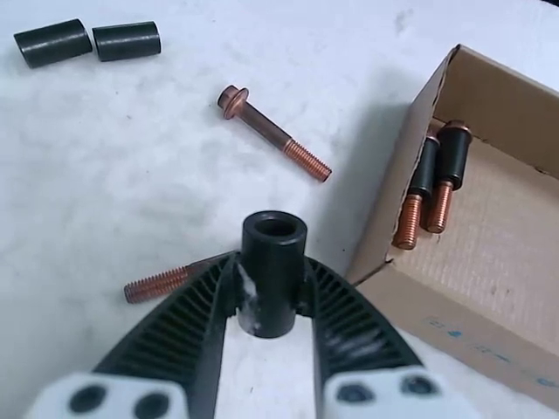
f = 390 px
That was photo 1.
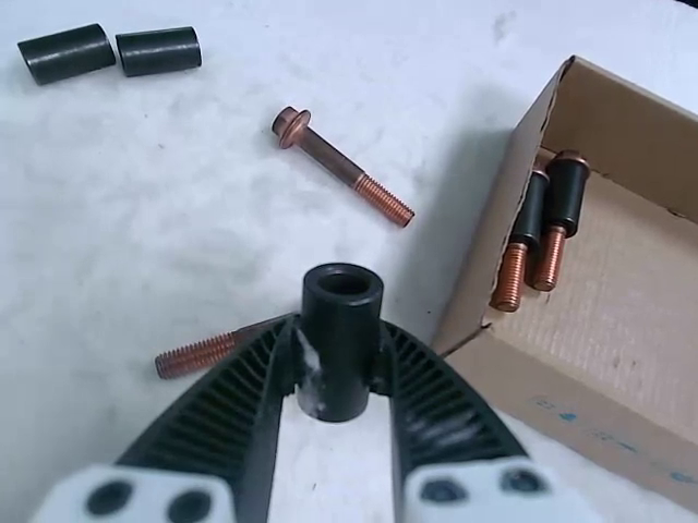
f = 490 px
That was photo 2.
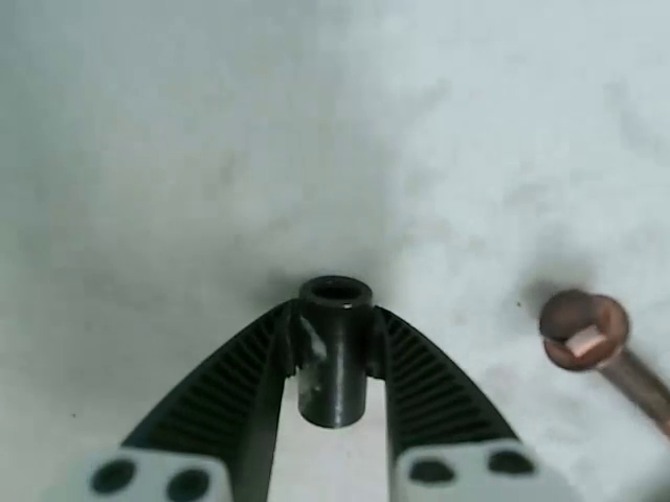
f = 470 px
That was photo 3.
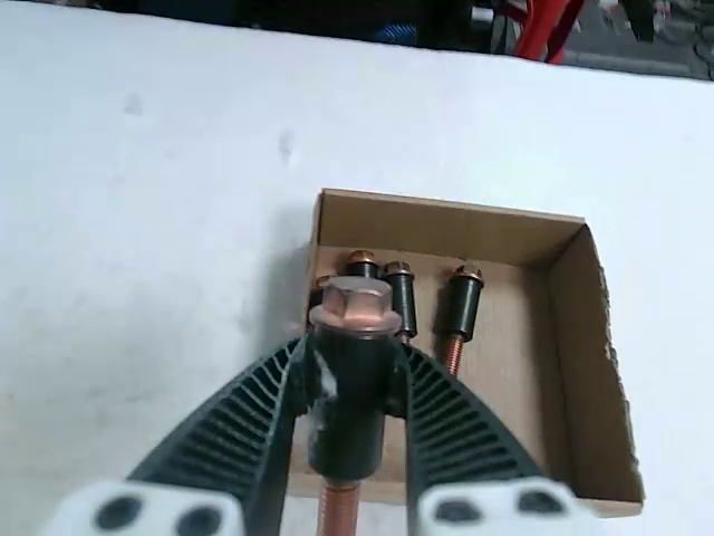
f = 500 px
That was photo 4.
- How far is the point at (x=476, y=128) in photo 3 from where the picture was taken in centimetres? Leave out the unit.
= 10.1
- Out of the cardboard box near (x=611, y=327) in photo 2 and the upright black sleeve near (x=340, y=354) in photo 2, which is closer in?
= upright black sleeve
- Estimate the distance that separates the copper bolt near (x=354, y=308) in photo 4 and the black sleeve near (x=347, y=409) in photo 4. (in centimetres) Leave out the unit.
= 2.4
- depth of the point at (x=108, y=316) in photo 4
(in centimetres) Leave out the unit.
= 27.8
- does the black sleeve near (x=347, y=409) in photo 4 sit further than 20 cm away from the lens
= No.
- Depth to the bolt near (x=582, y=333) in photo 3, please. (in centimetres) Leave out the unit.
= 10.7
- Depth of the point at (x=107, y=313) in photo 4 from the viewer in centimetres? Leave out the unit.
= 27.9
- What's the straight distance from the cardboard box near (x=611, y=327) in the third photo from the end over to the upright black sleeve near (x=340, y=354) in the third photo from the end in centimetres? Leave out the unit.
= 15.7
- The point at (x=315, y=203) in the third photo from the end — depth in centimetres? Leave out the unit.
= 21.9
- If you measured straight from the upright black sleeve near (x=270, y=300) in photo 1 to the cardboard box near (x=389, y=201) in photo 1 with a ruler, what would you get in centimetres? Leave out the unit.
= 9.6
